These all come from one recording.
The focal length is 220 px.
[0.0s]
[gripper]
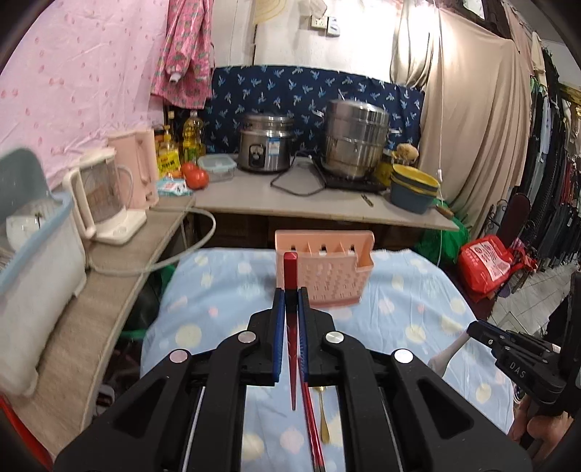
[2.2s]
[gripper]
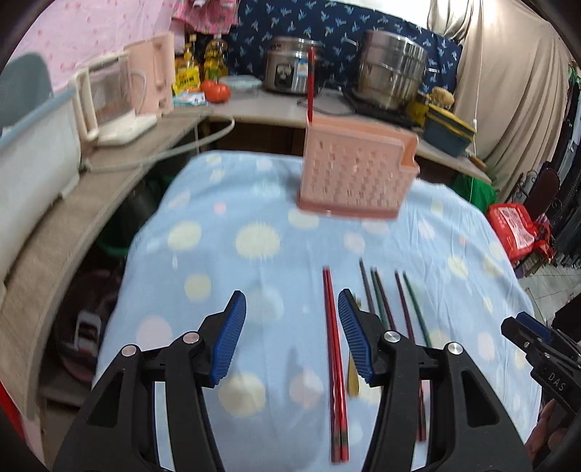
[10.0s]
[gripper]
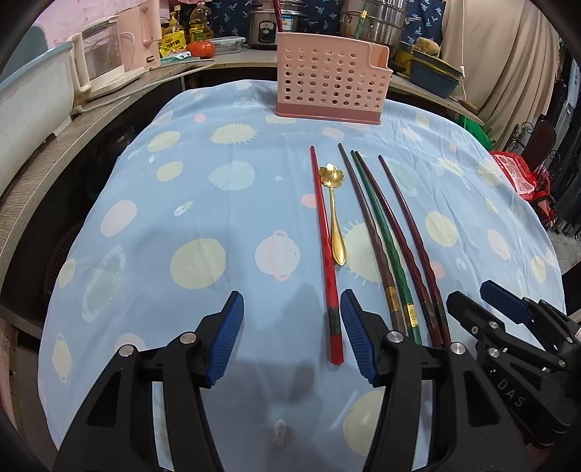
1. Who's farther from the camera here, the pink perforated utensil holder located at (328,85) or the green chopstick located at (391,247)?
the pink perforated utensil holder
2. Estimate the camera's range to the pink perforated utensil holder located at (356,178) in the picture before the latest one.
31.6 centimeters
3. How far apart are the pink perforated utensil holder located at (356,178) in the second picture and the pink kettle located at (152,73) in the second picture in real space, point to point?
56.4 centimeters
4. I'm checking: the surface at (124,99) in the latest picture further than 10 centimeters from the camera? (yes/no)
yes
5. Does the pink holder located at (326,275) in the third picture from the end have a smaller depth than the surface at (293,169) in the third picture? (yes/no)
no
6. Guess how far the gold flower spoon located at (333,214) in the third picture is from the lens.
20.4 centimeters
